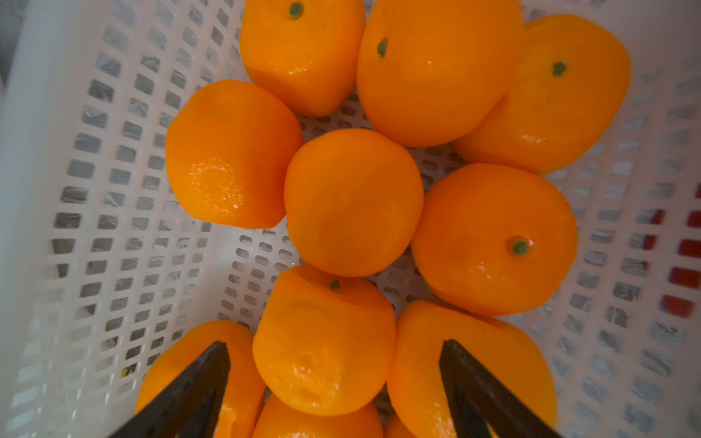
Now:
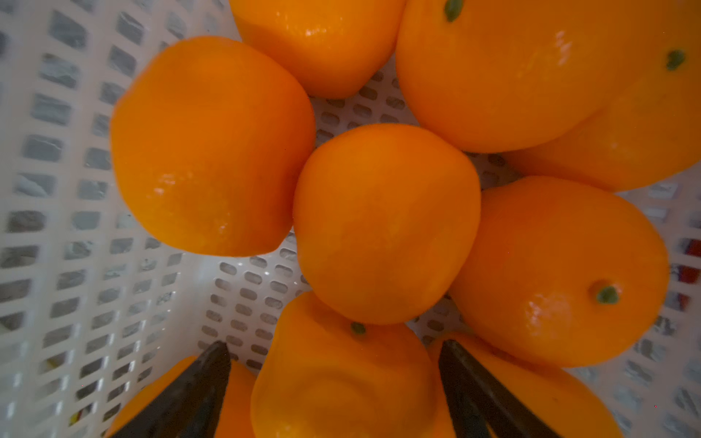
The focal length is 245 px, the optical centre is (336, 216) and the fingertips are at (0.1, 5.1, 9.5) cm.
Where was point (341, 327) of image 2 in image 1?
[322, 283]
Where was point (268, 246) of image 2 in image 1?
[266, 221]
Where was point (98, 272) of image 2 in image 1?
[149, 243]
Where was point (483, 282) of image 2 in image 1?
[428, 245]
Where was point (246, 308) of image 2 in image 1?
[255, 285]
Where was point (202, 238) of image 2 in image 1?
[218, 210]
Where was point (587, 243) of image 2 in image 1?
[499, 206]
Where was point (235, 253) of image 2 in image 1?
[242, 223]
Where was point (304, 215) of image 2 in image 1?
[289, 196]
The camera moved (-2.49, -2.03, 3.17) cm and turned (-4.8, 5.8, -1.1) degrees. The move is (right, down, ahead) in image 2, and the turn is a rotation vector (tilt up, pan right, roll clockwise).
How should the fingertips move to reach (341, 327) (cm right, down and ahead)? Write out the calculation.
In image 1: (322, 283)
Lens distortion: small
Corrected for the turn = (322, 283) rotated by (4.8, -5.8, 1.1) degrees = (296, 261)
Shift in y = 261 - 327 = -66 px
Pixels from centre = 261 - 216 = 45 px
Depth = (focal length * move down - pixels from centre * move ahead) / shift = (245 * (-2.03) - 45 * 3.17) / (-66) = (-497.35 - 142.65) / (-66) = -640 / (-66) = 9.7 cm
Right of the camera ~ 0.2 cm
Down from the camera ~ 4.1 cm
Offset = (right, down, depth) - fingertips = (0.2, 4.1, 9.7) - (0.1, 5.1, 9.5) = (0.1, -1.0, 0.2) cm
Would closing now pinch that exact spot? maybe
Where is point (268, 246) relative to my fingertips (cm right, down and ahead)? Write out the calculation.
In image 1: (266, 221)
Lens distortion: small
Corrected for the turn = (266, 221) rotated by (4.8, -5.8, 1.1) degrees = (238, 199)
Shift in y = 199 - 246 = -47 px
Pixels from centre = 199 - 216 = -17 px
Depth = (focal length * move down - pixels from centre * move ahead) / shift = (245 * (-2.03) - (-17) * 3.17) / (-47) = (-497.35 - (-53.89)) / (-47) = -443.46 / (-47) = 9.4 cm
Right of the camera = (x - centre x) * depth / focal length = (268 - 336) * 9.4 / 245 = -2.6 cm
Down from the camera = (y - centre y) * depth / focal length = (246 - 216) * 9.4 / 245 = 1.2 cm
Offset = (right, down, depth) - fingertips = (-2.6, 1.2, 9.4) - (0.1, 5.1, 9.5) = (-2.7, -3.9, -0.1) cm
Would closing now pinch that exact spot? no
